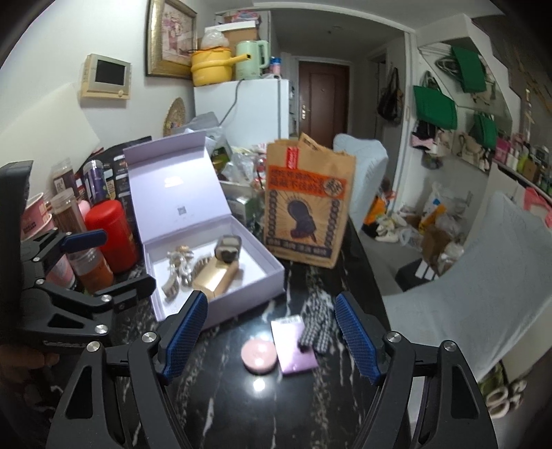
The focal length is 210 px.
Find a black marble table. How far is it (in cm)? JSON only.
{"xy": [221, 408], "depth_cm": 20.5}
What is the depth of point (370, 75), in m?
2.274
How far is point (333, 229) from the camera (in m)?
0.380
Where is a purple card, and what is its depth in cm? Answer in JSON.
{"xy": [293, 344], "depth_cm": 27.6}
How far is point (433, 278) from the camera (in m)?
1.107
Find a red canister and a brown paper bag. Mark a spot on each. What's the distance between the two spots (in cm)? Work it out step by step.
Red canister: pixel (110, 235), depth ≈ 35.5 cm
Brown paper bag: pixel (307, 204), depth ≈ 37.5 cm
Difference in the image plane ≈ 40.8 cm
Depth difference = 37.5 - 35.5 = 2.0 cm
Straight-line distance = √(difference in the image plane² + depth difference²) = √(40.8² + 2.0²) = 40.8 cm
